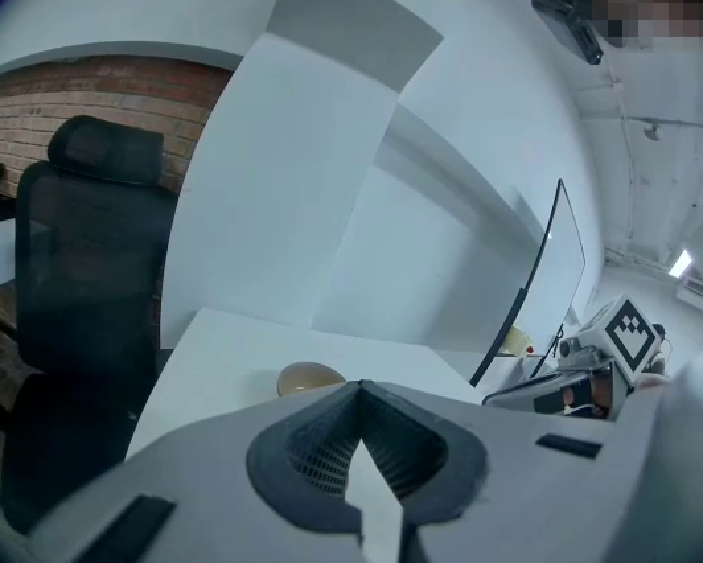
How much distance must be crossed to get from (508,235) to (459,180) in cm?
56.7

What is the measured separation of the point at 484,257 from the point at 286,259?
40.97 inches

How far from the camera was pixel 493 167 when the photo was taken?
0.643 m

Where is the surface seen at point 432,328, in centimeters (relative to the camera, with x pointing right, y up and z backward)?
(43.9, -25.3, -101.6)

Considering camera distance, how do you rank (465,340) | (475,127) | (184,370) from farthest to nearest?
1. (465,340)
2. (475,127)
3. (184,370)

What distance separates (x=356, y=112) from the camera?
1.388ft

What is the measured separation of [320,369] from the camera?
0.331m

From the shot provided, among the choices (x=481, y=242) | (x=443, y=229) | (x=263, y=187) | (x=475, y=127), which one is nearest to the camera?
(x=263, y=187)

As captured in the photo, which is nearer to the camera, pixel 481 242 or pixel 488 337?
pixel 481 242

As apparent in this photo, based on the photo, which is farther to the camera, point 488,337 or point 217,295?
point 488,337

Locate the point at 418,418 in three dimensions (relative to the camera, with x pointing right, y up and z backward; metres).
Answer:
(0.026, -0.054, -0.067)

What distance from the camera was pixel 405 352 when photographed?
0.653m

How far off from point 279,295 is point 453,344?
1109 mm

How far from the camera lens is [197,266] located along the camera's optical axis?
0.417 metres

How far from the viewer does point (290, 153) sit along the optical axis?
0.413 metres

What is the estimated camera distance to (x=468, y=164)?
2.016 feet

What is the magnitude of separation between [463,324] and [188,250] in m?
1.329

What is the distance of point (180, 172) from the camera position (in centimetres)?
47.1

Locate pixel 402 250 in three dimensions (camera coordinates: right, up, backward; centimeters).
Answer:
(20.7, 12.8, -79.5)

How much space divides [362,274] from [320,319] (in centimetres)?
24.0

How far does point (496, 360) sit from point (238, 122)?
209.3 cm

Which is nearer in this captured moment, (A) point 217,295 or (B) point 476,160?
(A) point 217,295

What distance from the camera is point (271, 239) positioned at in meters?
0.459
